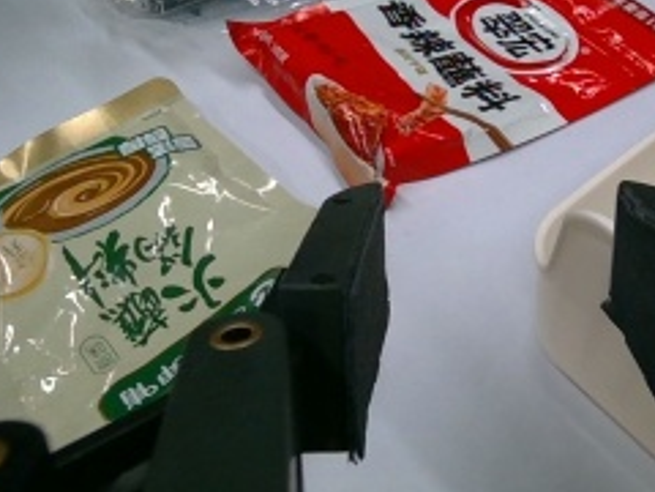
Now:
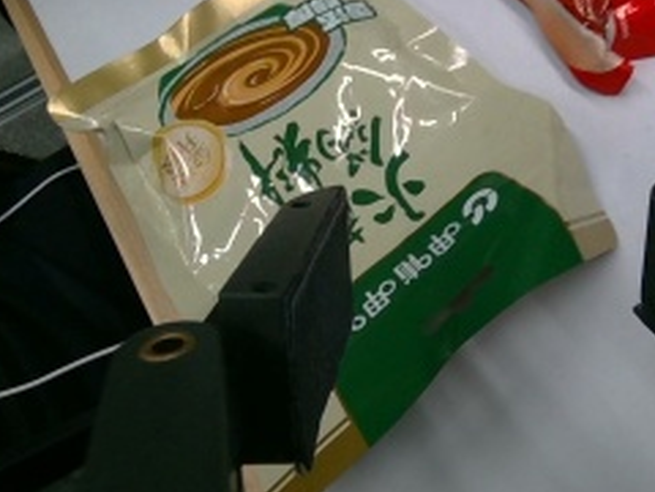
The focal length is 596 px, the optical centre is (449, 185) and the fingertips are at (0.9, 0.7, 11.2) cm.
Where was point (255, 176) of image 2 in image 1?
[74, 275]
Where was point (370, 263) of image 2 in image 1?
[169, 344]
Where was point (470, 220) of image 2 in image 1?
[254, 303]
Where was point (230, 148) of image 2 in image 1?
[53, 253]
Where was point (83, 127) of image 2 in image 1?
out of view
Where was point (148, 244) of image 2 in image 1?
out of view
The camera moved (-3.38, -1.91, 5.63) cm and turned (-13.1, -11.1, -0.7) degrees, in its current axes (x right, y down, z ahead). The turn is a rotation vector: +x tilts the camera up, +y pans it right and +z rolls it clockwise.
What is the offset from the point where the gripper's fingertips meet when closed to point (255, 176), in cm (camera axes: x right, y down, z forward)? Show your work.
In image 1: (74, 275)
Lens distortion: small
With the camera's turn undone = (74, 275) rotated by (13.1, 11.1, 0.7) degrees = (221, 132)
Shift in y = 132 − 176 = -44 px
Pixels from centre = 132 − 185 = -53 px
Depth = (focal length × move down − pixels from centre × move ahead) / shift = (596 × (-1.91) − (-53) × 5.63) / (-44) = (-1138.36 − (-298.39)) / (-44) = -839.97 / (-44) = 19.1 cm
Right of the camera = (x − centre x) × depth / focal length = (255 − 449) × 19.1 / 596 = -6.2 cm
Down from the camera = (y − centre y) × depth / focal length = (176 − 185) × 19.1 / 596 = -0.3 cm
Offset = (right, down, depth) − fingertips = (-6.2, -0.3, 19.1) − (0.9, 0.7, 11.2) = (-7.1, -1.0, 7.9) cm
Is that point where the fingertips would close? no
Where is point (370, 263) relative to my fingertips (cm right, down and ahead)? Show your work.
In image 1: (169, 344)
Lens distortion: small
With the camera's turn undone = (169, 344) rotated by (13.1, 11.1, 0.7) degrees = (305, 196)
Shift in y = 196 − 263 = -67 px
Pixels from centre = 196 − 185 = 11 px
Depth = (focal length × move down − pixels from centre × move ahead) / shift = (596 × (-1.91) − 11 × 5.63) / (-67) = (-1138.36 − 61.93) / (-67) = -1200.29 / (-67) = 17.9 cm
Right of the camera = (x − centre x) × depth / focal length = (370 − 449) × 17.9 / 596 = -2.4 cm
Down from the camera = (y − centre y) × depth / focal length = (263 − 185) × 17.9 / 596 = 2.3 cm
Offset = (right, down, depth) − fingertips = (-2.4, 2.3, 17.9) − (0.9, 0.7, 11.2) = (-3.3, 1.6, 6.7) cm
Is that point where the fingertips would close? no
